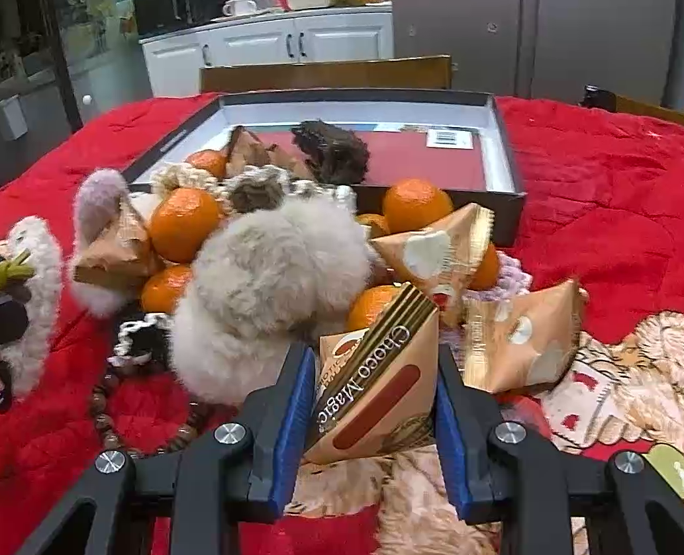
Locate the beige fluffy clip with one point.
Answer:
(264, 293)

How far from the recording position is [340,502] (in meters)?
0.14

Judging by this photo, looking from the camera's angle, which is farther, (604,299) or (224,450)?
(604,299)

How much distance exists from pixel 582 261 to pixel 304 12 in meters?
1.67

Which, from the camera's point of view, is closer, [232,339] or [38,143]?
[232,339]

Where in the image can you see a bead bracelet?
(118, 419)

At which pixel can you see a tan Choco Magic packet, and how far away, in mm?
[377,385], 98 mm

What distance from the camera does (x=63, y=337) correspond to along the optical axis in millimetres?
221

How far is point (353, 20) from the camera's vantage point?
1425 mm

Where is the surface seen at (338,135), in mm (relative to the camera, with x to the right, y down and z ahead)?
(-3, -101, 280)

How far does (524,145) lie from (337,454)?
0.36 meters

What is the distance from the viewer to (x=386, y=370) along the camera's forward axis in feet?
0.32

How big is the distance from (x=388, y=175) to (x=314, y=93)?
16.7cm

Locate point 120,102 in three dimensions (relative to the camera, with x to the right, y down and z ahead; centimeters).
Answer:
(-120.3, -90.8, 180.5)

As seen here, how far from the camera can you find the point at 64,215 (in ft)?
1.12

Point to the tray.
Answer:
(502, 147)

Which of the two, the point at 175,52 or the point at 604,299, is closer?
the point at 604,299

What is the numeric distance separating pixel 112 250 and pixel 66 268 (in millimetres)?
134

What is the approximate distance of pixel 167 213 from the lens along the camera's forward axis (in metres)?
0.20

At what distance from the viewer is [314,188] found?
175mm

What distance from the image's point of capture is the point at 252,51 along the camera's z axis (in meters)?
1.61
